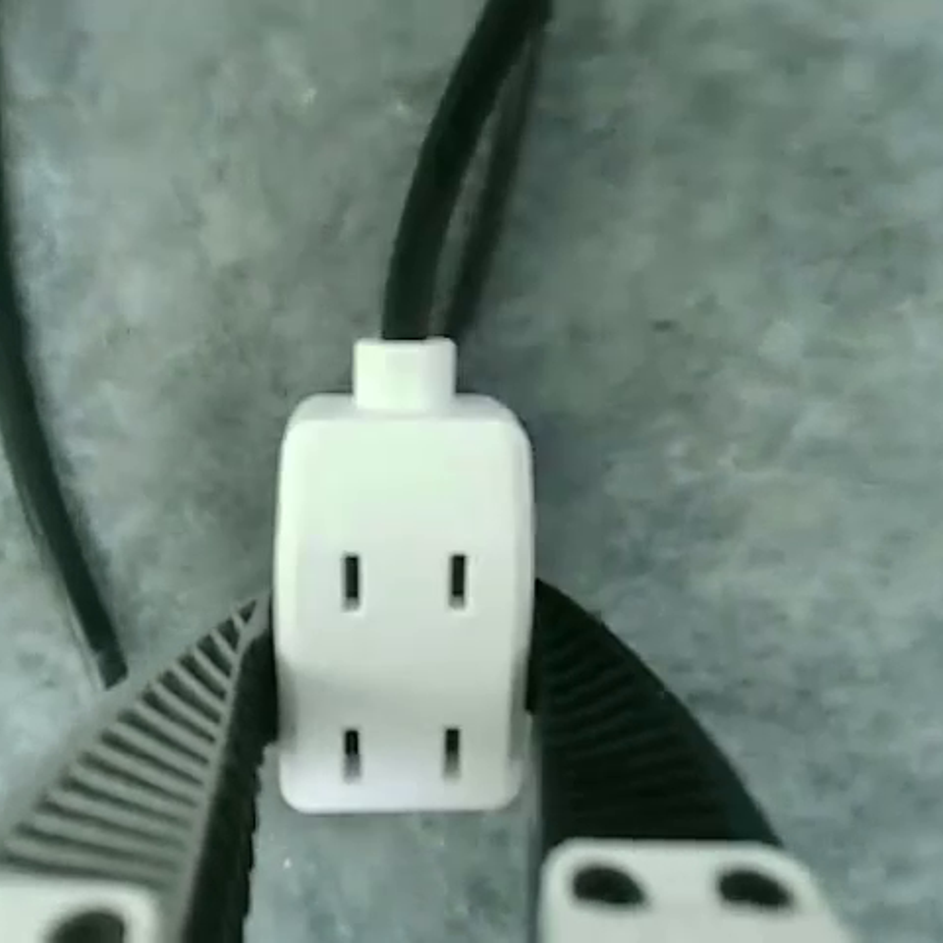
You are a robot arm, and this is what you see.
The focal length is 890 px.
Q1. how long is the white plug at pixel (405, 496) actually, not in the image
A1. Approx. 5.5cm

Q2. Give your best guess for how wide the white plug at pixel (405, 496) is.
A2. Approx. 2.9cm

